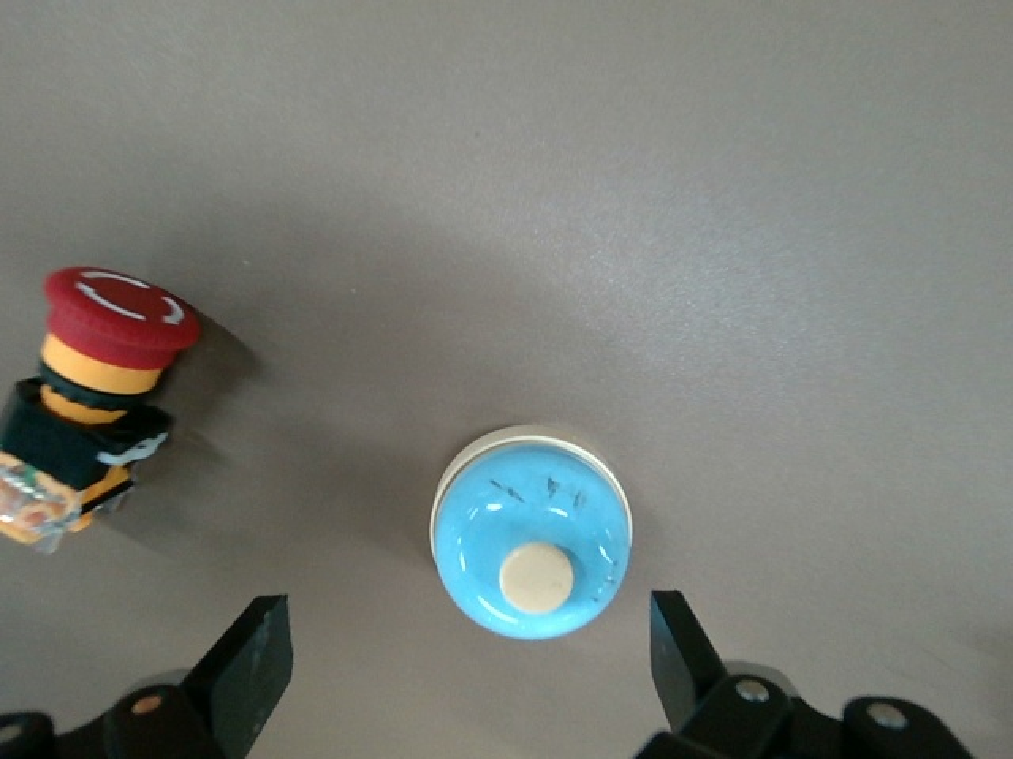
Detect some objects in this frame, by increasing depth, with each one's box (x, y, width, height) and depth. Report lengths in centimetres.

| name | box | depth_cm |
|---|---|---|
| red emergency stop button | [44, 267, 155, 103] | 15.6 |
| blue round container | [431, 427, 201, 212] | 16.6 |

